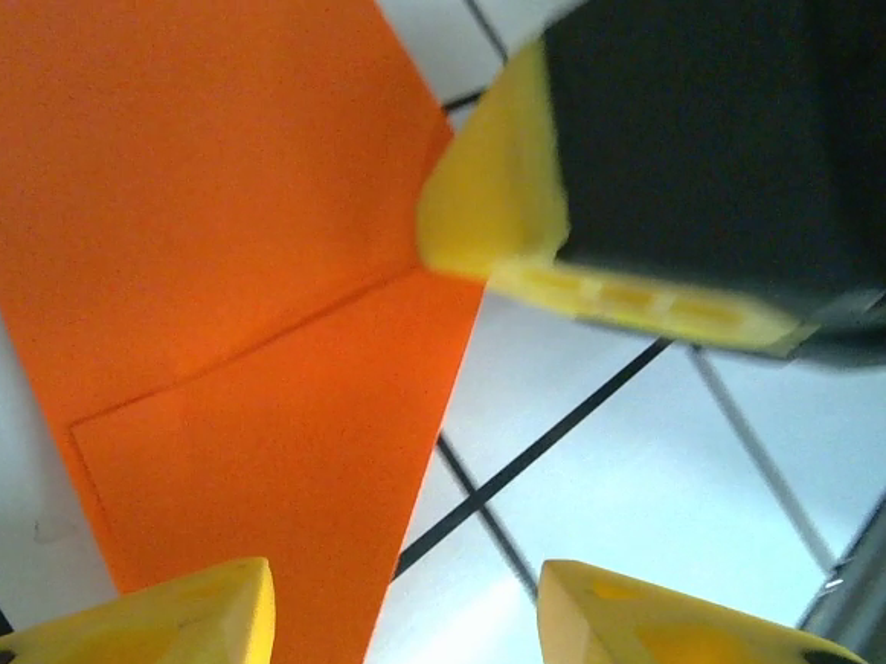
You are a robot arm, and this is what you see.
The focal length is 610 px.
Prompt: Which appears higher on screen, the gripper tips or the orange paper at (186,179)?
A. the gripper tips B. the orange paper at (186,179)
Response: B

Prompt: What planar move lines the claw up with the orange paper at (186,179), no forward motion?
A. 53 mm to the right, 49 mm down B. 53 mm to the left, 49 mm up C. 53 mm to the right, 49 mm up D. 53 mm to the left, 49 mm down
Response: B

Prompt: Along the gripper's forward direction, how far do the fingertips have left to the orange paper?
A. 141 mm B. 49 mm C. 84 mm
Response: C

